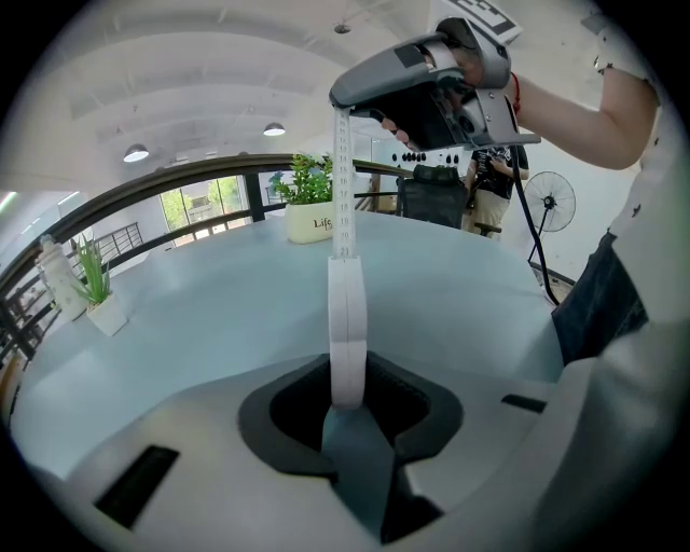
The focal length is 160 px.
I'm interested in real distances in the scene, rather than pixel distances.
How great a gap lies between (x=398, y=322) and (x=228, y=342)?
15.5 cm

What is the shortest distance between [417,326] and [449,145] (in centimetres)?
18.2

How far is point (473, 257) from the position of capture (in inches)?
10.52

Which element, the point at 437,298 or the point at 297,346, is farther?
the point at 437,298

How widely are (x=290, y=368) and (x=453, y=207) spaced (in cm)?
137.8

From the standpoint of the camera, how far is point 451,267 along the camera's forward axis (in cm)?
23.0

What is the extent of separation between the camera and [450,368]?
0.099 meters

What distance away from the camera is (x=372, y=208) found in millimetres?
3472

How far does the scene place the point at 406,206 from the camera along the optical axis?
4.189ft

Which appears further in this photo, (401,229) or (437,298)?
(401,229)

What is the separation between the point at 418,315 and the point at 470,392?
0.082 meters

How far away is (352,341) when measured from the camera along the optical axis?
3.52 inches

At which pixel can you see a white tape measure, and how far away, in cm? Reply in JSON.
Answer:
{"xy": [347, 333], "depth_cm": 9.0}

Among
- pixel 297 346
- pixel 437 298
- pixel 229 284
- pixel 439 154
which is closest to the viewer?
pixel 297 346

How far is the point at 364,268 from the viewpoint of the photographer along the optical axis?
0.755 ft

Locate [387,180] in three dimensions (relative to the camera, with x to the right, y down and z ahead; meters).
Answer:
(1.034, -2.371, 3.625)

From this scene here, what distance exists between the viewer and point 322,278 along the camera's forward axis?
0.210 m

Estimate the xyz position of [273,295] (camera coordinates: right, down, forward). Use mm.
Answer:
(-84, 23, 180)
